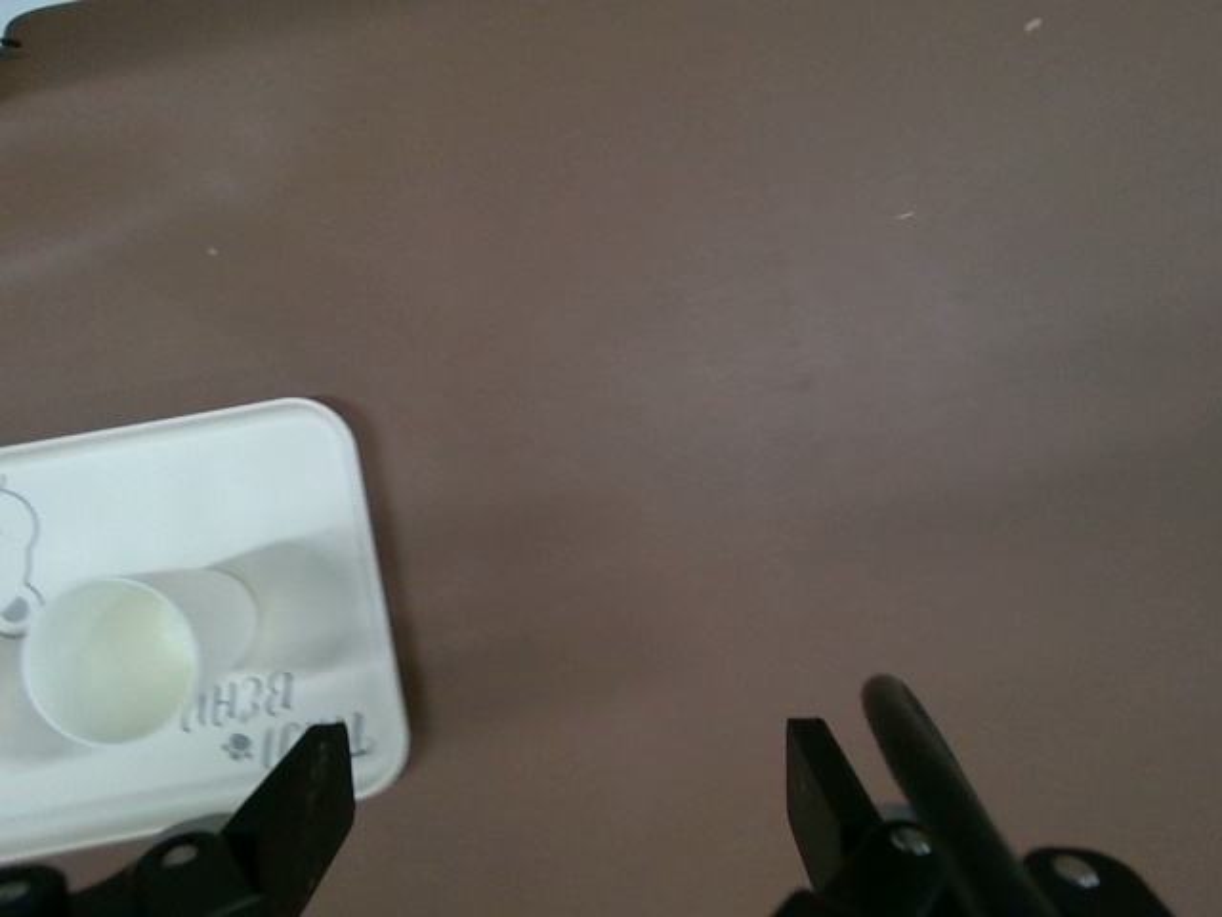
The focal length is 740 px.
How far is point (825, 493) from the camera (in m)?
0.410
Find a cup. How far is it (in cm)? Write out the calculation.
Position in the image: (117, 654)
Opposite edges: (133, 578), (146, 734)
Size in the image = √((146 - 133)² + (734 - 578)²) = 157 px
Physical size ≈ 7.7 cm
Distance from the camera = focal length × physical size / size in the image = 740 × 7.7 / 157 = 36.3 cm
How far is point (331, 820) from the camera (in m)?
0.138
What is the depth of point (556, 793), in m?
0.412
